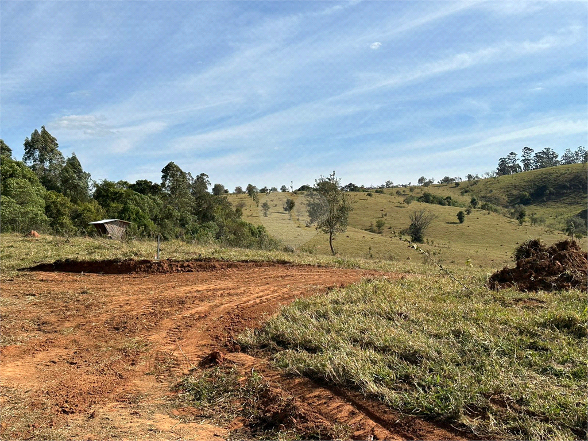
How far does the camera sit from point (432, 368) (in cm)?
321

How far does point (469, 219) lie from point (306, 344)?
52311mm

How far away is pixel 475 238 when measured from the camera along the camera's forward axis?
1713 inches

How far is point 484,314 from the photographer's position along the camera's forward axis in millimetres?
4562

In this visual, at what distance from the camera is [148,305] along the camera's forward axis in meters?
5.95

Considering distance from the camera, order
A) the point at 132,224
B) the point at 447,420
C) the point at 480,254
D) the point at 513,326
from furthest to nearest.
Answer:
the point at 480,254, the point at 132,224, the point at 513,326, the point at 447,420

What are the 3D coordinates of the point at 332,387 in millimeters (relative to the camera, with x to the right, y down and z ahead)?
(318, 1370, 3127)

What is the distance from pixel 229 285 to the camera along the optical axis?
7.33m

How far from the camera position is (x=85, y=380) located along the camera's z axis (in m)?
3.47

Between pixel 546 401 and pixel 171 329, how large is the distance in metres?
3.95

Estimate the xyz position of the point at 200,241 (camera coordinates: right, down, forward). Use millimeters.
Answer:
(-3561, 800, 14531)

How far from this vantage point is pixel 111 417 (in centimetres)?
287

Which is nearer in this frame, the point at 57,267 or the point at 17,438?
the point at 17,438

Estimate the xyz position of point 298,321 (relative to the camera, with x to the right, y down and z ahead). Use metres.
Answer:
(0.05, 1.25, 4.69)

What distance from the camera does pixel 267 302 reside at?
19.8 feet

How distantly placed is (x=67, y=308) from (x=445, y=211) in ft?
188

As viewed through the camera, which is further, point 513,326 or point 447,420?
point 513,326

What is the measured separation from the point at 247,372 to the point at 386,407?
1337 mm

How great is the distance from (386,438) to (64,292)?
20.1ft

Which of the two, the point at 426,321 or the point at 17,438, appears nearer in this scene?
the point at 17,438

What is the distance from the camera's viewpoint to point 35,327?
4.95 m

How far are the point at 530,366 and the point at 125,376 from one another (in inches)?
142

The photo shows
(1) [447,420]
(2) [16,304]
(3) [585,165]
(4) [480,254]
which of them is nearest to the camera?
(1) [447,420]
